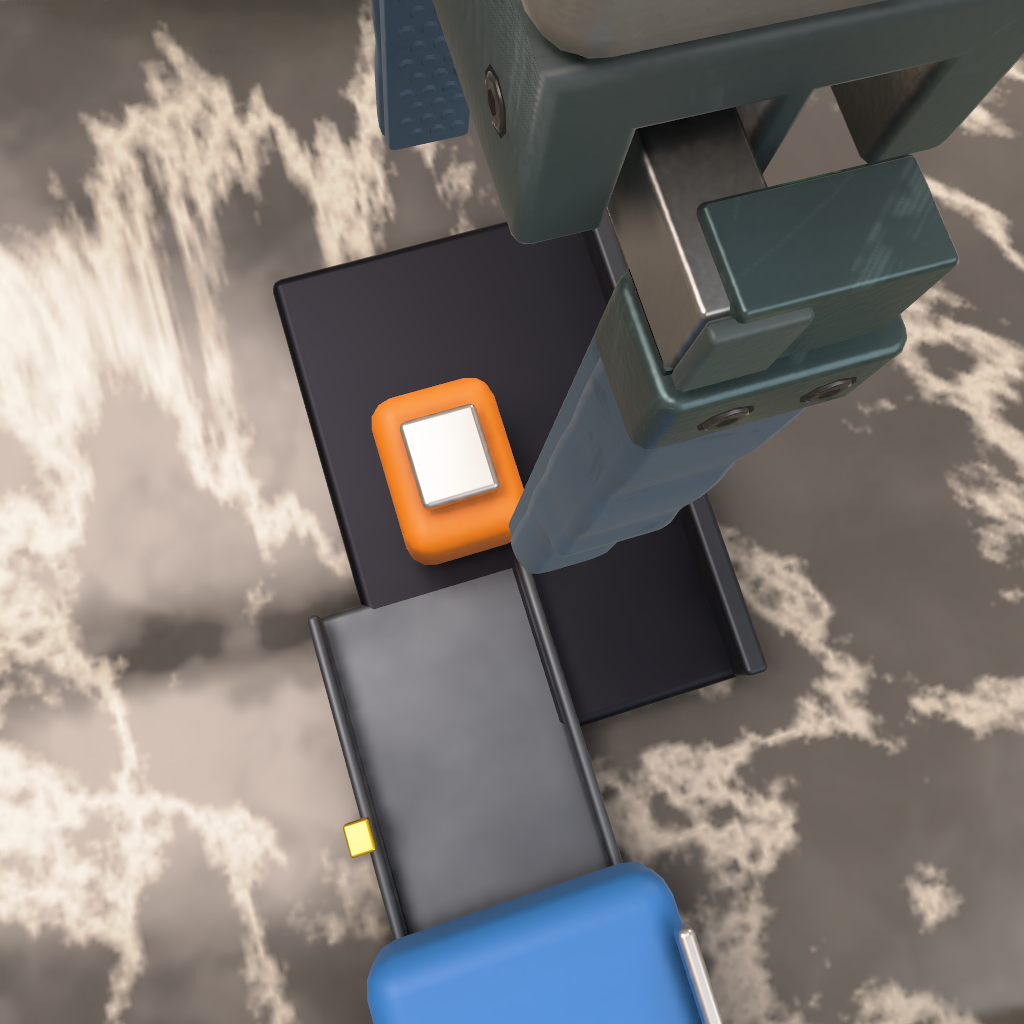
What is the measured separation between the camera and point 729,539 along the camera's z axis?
342mm

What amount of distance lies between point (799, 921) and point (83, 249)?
0.339 metres

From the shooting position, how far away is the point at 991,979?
318 millimetres

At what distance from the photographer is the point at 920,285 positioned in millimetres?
69

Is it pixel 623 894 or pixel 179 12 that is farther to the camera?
pixel 179 12

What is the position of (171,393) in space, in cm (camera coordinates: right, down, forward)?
(-11.9, -4.2, 34.0)

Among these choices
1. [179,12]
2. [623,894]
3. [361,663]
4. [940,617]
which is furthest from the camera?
[179,12]

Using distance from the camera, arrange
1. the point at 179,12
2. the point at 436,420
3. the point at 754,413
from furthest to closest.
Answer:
the point at 179,12 → the point at 436,420 → the point at 754,413

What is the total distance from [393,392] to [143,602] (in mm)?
110

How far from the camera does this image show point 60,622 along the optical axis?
12.71 inches

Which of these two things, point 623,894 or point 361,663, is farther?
point 361,663

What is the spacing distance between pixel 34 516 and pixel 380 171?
0.174m

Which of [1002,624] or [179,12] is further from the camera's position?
[179,12]

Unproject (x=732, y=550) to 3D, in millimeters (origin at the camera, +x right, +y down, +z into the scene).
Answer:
(77, 14, 341)

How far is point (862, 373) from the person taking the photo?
0.265 ft

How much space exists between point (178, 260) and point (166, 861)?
0.206 m

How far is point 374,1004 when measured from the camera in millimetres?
261

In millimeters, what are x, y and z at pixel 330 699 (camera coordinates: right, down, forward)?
(-57, 59, 306)

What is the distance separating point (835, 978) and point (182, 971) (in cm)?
20.9

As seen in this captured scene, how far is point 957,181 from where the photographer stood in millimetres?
375

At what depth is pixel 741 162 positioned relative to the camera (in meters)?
0.068

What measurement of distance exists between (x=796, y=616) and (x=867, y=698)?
0.036 meters

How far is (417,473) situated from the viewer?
0.944 ft
